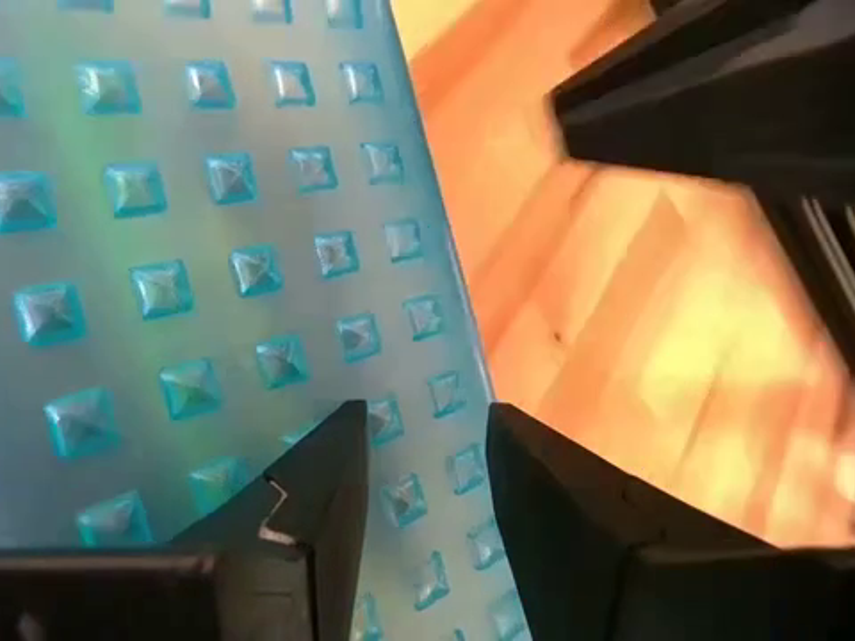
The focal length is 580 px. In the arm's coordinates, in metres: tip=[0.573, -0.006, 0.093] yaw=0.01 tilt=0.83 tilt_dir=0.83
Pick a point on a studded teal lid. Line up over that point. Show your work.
Studded teal lid: pixel (68, 267)
Where the gripper would land: (386, 429)
Gap right in the picture ~ -0.063 m
Gap up in the picture ~ 0.022 m
Picture right, in the arm's axes = (cos(yaw), sin(yaw)) = (cos(0.01), sin(0.01)) = (1.000, 0.010)
Picture up, in the arm's axes = (-sin(yaw), cos(yaw)) = (-0.010, 1.000)
Move = gap right * picture right + gap up * picture up = -0.063 * (1.000, 0.010) + 0.022 * (-0.010, 1.000) = (-0.063, 0.021) m
New position = tip + move = (0.573, -0.006) + (-0.063, 0.021) = (0.510, 0.015) m
Length of the move = sqrt((-0.063)**2 + 0.021**2) = 0.066 m
Already lined up (within 0.02 m)? 0.066 >= 0.02, so no
